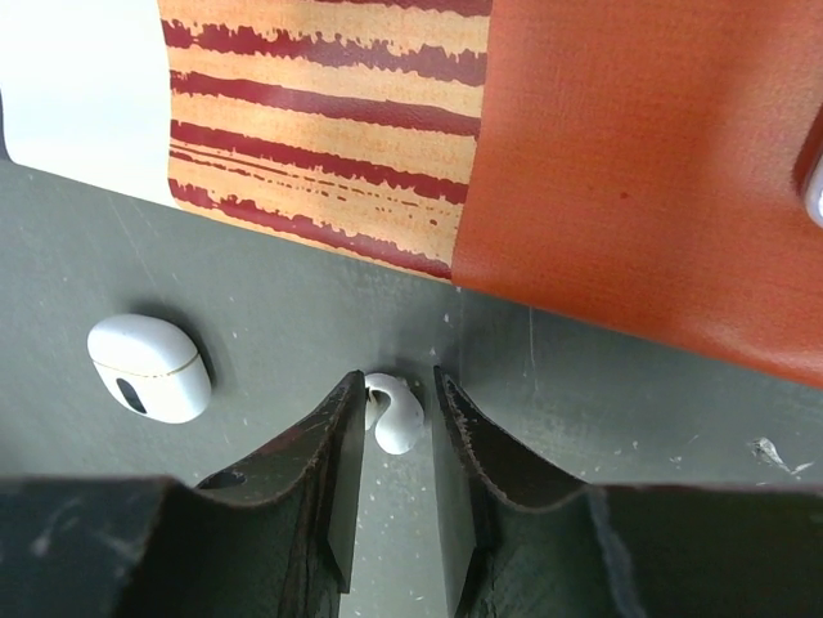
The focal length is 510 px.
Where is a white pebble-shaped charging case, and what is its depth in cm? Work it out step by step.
Location: (147, 361)
Opposite edges: (124, 314), (178, 422)
Span in pixels = √((178 − 124)² + (422 − 314)²) = 121 px
Actual span ≈ 4.8 cm
Distance = focal length × actual span ÷ span in pixels = 510 × 4.8 ÷ 121 = 20.2 cm
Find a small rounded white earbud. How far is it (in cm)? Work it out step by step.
Location: (401, 419)
Opposite edges: (394, 377), (394, 453)
Span in pixels = 453 − 377 = 76 px
Actual span ≈ 2.4 cm
Distance = focal length × actual span ÷ span in pixels = 510 × 2.4 ÷ 76 = 16.1 cm
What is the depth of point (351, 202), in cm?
12.2
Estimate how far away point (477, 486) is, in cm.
7.1
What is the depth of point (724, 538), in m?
0.033
